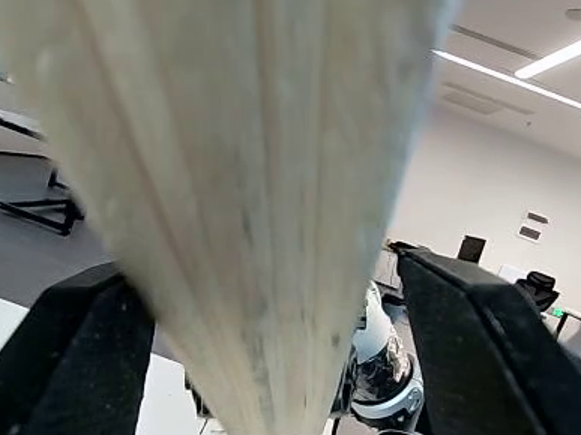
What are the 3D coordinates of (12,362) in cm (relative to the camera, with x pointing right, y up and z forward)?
(-3.6, -1.9, 5.6)

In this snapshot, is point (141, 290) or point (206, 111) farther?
point (141, 290)

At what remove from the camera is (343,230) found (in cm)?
7.0

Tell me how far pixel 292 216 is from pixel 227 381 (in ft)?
0.194

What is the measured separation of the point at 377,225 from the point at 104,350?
46 mm

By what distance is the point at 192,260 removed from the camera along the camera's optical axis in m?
0.073

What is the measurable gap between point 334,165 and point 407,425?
14.81 inches

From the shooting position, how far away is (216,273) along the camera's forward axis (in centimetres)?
7.5

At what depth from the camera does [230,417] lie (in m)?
0.127

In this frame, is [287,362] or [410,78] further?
[287,362]

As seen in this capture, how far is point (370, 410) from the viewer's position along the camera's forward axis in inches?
14.66

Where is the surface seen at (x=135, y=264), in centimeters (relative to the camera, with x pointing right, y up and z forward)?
(-2.6, -0.8, 7.4)

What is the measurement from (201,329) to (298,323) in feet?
0.062

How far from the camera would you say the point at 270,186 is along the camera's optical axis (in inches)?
2.43

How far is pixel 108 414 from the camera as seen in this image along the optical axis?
6.9 cm

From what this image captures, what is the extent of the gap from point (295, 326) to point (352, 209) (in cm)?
3.3

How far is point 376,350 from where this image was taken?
1.201 ft

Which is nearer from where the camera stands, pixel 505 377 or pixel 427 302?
pixel 505 377

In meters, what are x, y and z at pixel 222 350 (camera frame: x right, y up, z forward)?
(-0.014, -0.028, 0.094)

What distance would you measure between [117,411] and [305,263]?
0.127ft

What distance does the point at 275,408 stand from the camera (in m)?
0.121
